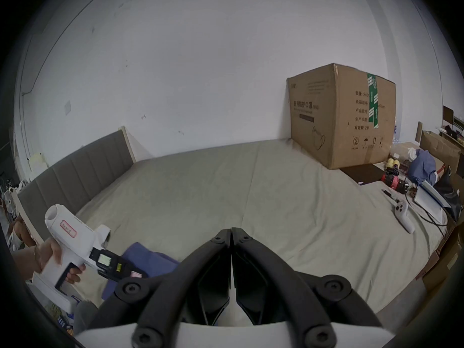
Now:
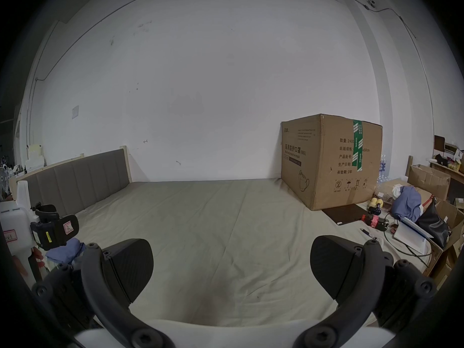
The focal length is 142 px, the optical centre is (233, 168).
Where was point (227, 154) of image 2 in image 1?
[231, 116]
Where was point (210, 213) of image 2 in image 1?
[221, 179]
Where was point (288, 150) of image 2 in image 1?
[298, 107]
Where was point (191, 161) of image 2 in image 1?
[195, 129]
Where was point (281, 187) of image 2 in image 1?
[293, 146]
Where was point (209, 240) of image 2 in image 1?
[223, 209]
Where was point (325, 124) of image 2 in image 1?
[339, 75]
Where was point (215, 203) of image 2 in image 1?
[226, 169]
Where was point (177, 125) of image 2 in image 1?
[175, 94]
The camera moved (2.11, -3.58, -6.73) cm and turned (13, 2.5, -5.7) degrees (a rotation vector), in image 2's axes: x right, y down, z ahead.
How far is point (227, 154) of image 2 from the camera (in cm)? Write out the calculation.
Same point in image 1: (231, 116)
Lens distortion: small
Corrected for the turn = (231, 116) rotated by (-13, -2.5, 5.7) degrees = (228, 150)
Disparity in y = 150 − 154 = -4 px, too small to triangulate
Estimated depth ≈ 120.1 cm
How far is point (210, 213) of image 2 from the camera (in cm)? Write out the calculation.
Same point in image 1: (221, 179)
Lens distortion: small
Corrected for the turn = (221, 179) rotated by (-13, -2.5, 5.7) degrees = (211, 211)
Disparity in y = 211 − 213 = -2 px, too small to triangulate
Estimated depth ≈ 69.4 cm
